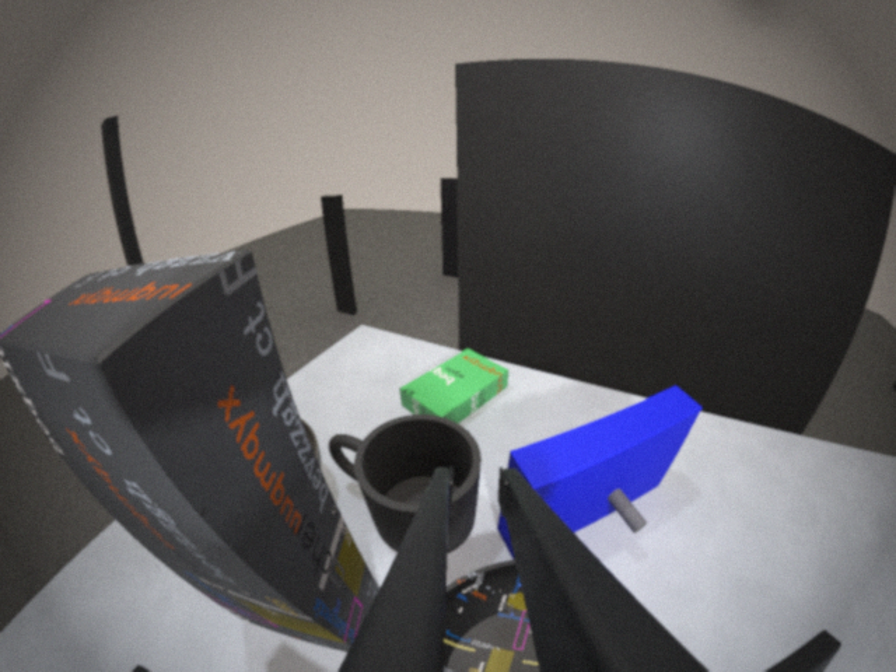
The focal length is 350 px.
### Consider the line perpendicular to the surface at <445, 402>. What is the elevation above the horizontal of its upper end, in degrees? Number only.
89

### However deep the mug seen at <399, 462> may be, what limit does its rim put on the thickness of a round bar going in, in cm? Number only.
6.8

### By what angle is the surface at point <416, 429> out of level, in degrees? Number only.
90

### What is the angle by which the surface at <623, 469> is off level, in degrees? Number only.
90

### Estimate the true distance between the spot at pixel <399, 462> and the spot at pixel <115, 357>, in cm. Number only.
23.3

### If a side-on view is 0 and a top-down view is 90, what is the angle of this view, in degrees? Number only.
31

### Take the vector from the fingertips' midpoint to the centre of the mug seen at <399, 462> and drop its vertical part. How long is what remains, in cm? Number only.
6.4

